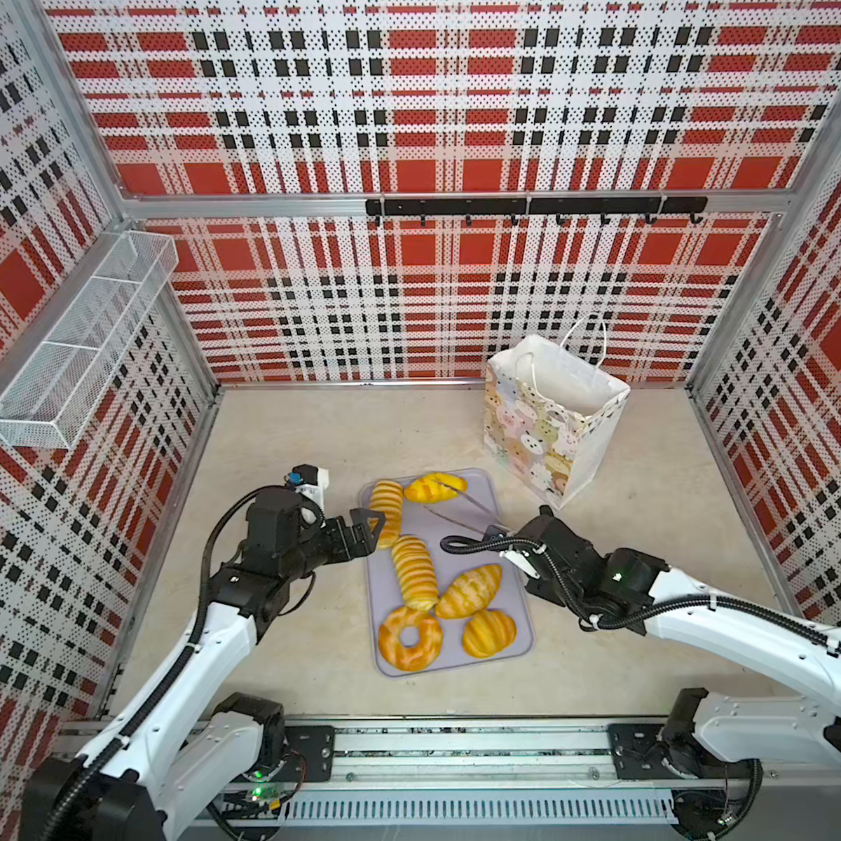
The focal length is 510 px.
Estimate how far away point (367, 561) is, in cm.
93.5
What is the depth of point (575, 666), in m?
0.83
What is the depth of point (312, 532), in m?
0.71
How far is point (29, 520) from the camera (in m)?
0.72
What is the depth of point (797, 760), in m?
0.54
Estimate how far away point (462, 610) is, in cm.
85.9
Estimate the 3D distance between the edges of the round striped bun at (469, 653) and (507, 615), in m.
0.09
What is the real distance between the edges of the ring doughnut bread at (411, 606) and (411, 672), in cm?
10.0
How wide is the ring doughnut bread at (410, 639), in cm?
10.8
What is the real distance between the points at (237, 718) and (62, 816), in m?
0.27
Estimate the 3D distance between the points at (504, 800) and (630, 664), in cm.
28.6
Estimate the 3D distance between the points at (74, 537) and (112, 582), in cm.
13.5
